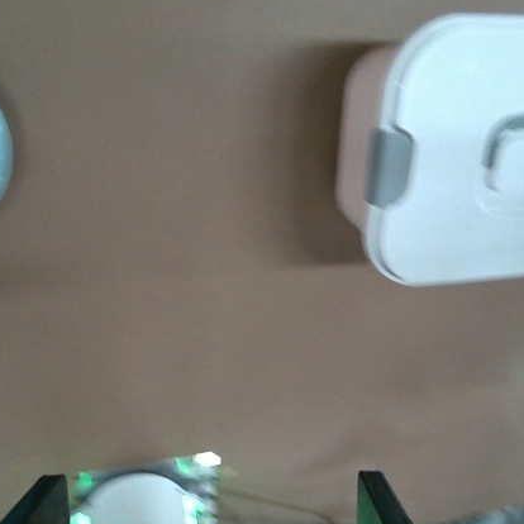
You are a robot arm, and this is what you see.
Seen from the wrist camera, the box at pixel (509, 152) is offset from the fingertips by 25.4 cm to the right.
The camera is separated from the box at pixel (509, 152) by 45.3 cm.
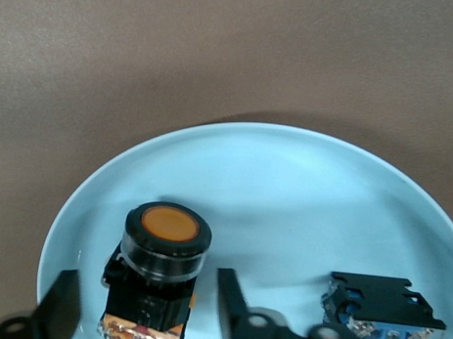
Seen from the wrist camera, the blue-and-teal switch at pixel (382, 321) is offset from the fingertips by 8.7 cm to the right.
The camera is separated from the orange switch at pixel (156, 283) by 14.4 cm.
